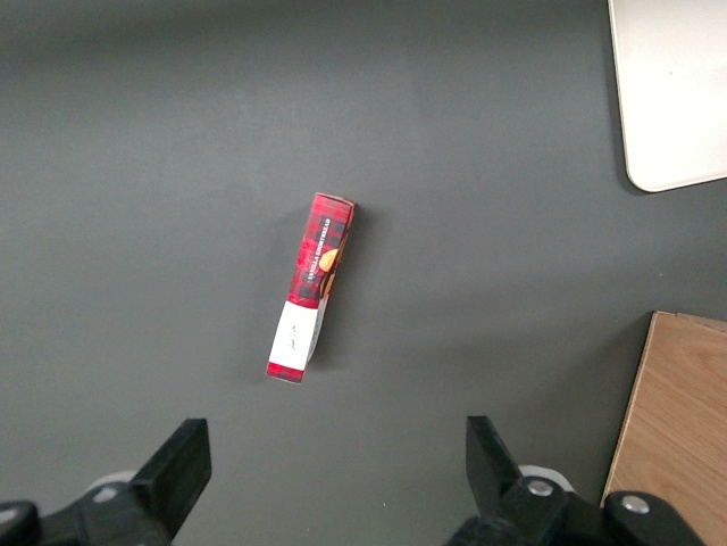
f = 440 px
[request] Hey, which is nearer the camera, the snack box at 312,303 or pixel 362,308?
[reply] That's the snack box at 312,303.
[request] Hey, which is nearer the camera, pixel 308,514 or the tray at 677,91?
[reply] That's the tray at 677,91.
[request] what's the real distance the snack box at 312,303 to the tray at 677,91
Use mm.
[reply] About 493 millimeters.
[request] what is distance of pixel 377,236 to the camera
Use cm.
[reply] The camera is 55.0 centimeters from pixel 377,236.
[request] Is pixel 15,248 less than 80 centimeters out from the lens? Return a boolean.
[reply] true
